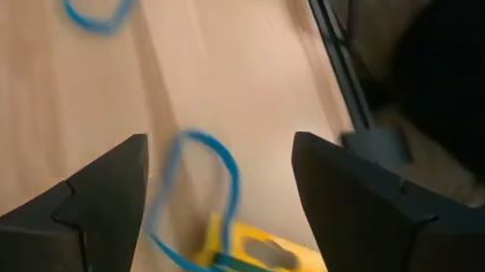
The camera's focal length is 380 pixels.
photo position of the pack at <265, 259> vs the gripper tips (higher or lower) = Lower.
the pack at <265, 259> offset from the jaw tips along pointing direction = 0.042 metres.
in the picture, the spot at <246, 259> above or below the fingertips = Below.
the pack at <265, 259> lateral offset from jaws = 0.025 metres right.
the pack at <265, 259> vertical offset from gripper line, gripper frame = 0.085 metres down.
